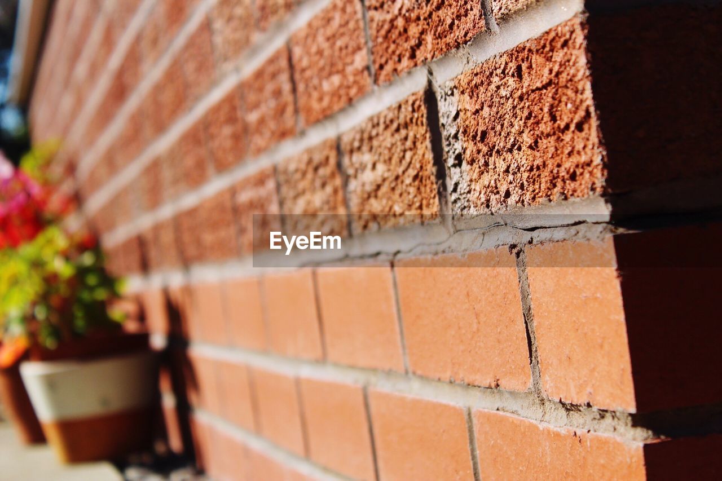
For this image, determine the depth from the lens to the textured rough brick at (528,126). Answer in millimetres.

414 millimetres

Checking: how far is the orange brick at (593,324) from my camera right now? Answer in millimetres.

397 millimetres

